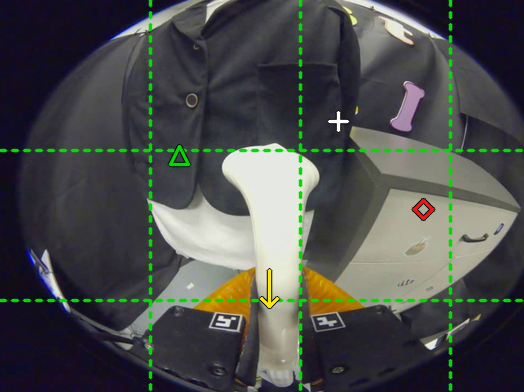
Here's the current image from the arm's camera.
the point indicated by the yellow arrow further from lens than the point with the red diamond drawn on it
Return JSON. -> {"answer": false}
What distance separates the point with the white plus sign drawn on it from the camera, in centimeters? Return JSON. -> {"answer_cm": 20.6}
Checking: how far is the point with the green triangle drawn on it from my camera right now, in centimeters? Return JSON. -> {"answer_cm": 22.1}
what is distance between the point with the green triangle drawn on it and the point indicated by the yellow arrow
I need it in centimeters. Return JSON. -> {"answer_cm": 22.5}
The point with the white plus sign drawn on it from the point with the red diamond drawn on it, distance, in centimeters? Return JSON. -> {"answer_cm": 16.9}
